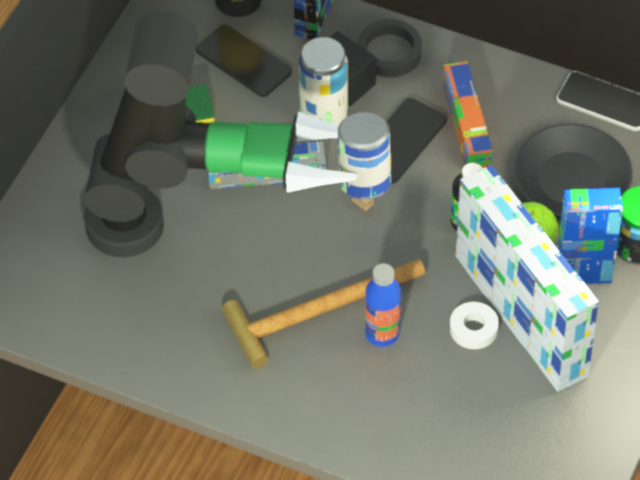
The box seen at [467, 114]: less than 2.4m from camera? No
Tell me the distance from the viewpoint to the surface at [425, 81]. Approximately 4.21m
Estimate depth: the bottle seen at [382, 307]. Approximately 3.83m
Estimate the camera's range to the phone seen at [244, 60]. Approximately 4.22m
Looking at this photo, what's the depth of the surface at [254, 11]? Approximately 4.29m
